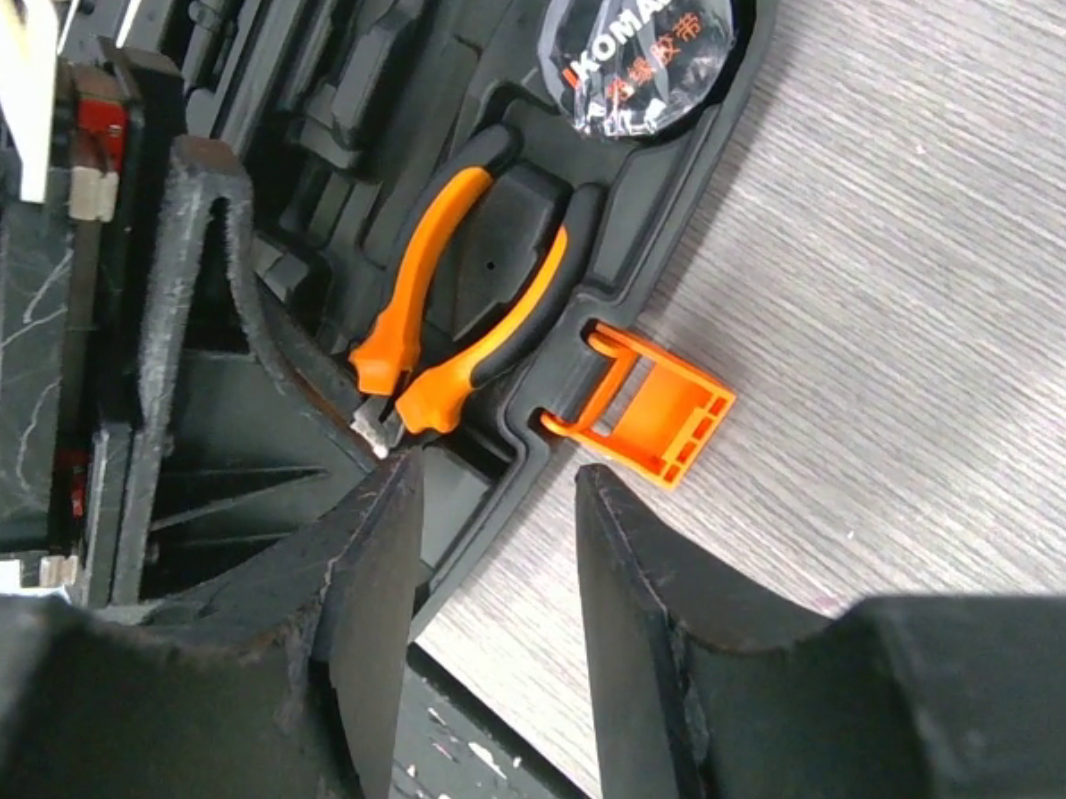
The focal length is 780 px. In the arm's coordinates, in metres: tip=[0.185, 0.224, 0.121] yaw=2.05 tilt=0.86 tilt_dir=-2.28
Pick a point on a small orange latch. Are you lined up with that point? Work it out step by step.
Small orange latch: at (678, 406)
Where the gripper would land if lowered straight down: (629, 412)
Offset right in the picture ≈ 0.015 m
Offset up in the picture ≈ 0.002 m
Picture right, in the arm's axes = (cos(yaw), sin(yaw)) = (cos(2.05), sin(2.05)) = (-0.461, 0.887)
Picture up, in the arm's axes = (-sin(yaw), cos(yaw)) = (-0.887, -0.461)
Move = offset right × picture right + offset up × picture up = 0.015 × (-0.461, 0.887) + 0.002 × (-0.887, -0.461) = (-0.009, 0.012) m
Target = tip + move = (0.185, 0.224) + (-0.009, 0.012) = (0.176, 0.236) m
Length of the move = √((-0.009)² + 0.012²) = 0.015 m
Lined up (within 0.02 m)? 0.015 < 0.02, so yes
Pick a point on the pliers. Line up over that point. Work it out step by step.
Pliers: at (426, 406)
Where the gripper would land if lowered straight down: (629, 412)
Offset right in the picture ≈ -0.058 m
Offset up in the picture ≈ 0.001 m
Picture right, in the arm's axes = (cos(yaw), sin(yaw)) = (cos(2.05), sin(2.05)) = (-0.461, 0.887)
Picture up, in the arm's axes = (-sin(yaw), cos(yaw)) = (-0.887, -0.461)
Move = offset right × picture right + offset up × picture up = -0.058 × (-0.461, 0.887) + 0.001 × (-0.887, -0.461) = (0.026, -0.052) m
Target = tip + move = (0.185, 0.224) + (0.026, -0.052) = (0.211, 0.172) m
Length of the move = √(0.026² + (-0.052)²) = 0.058 m
Lined up before moving (within 0.02 m)? 0.058 ≥ 0.02, so no
